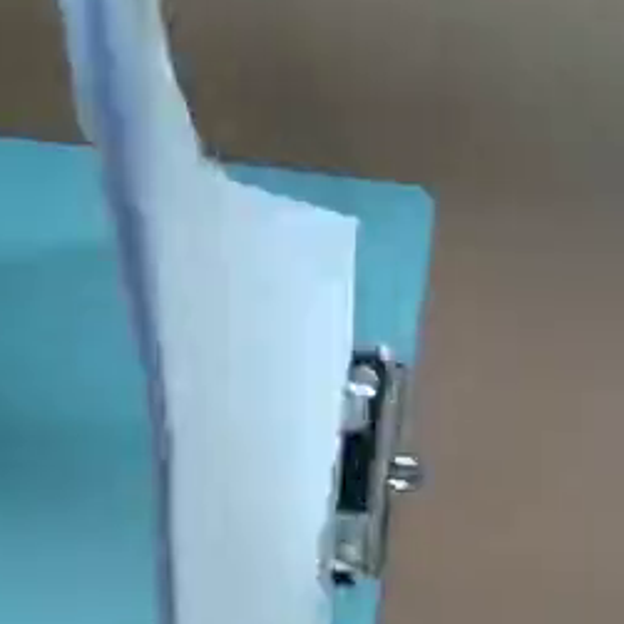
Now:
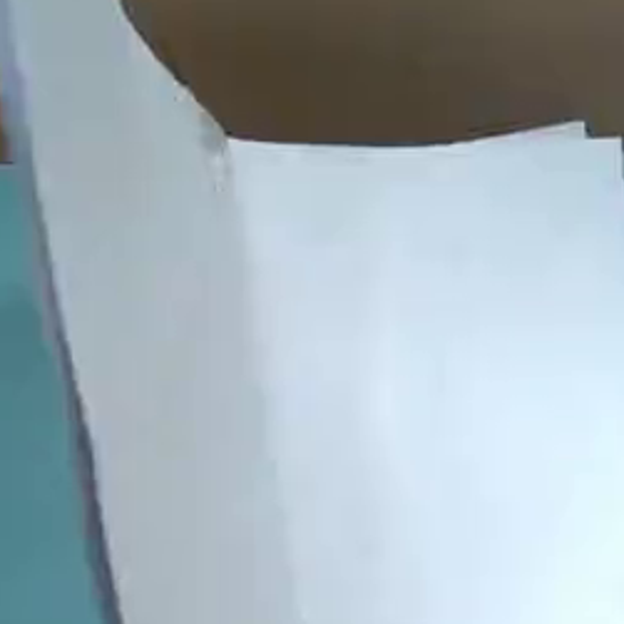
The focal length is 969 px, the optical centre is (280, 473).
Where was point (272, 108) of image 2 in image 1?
[2, 89]
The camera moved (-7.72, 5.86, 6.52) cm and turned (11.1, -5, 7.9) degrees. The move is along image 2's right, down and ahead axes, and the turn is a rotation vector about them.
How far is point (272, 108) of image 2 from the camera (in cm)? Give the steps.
Same point in image 1: (2, 89)
Lens distortion: small
Without the rotation = (2, 89) rotated by (-11.1, 5, -7.9) degrees = (69, 331)
Disparity in y = 331 − 108 = 223 px
Pixels from centre = 331 − 473 = -142 px
Depth = (focal length × move down − pixels from centre × move ahead) / disparity = (969 × 5.86 − (-142) × 6.52) / 223 = (5678.34 − (-925.84)) / 223 = 6604.18 / 223 = 29.6 cm
